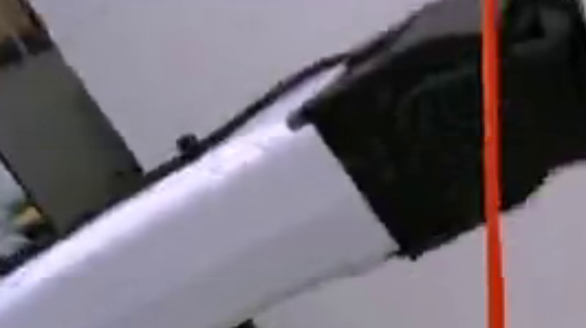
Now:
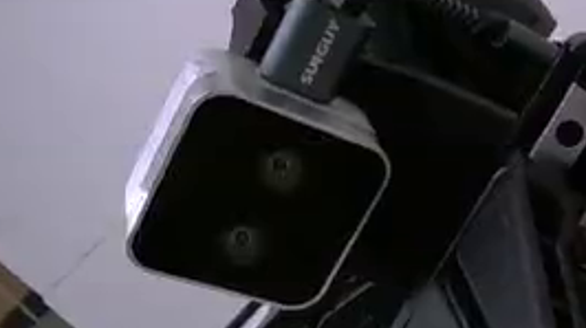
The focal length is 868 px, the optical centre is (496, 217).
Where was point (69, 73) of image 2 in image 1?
out of view
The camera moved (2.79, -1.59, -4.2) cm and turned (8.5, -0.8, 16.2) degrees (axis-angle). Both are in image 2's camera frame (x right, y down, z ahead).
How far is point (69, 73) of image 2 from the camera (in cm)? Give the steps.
In image 1: out of view, so can't triangulate
Depth ≈ 79.4 cm
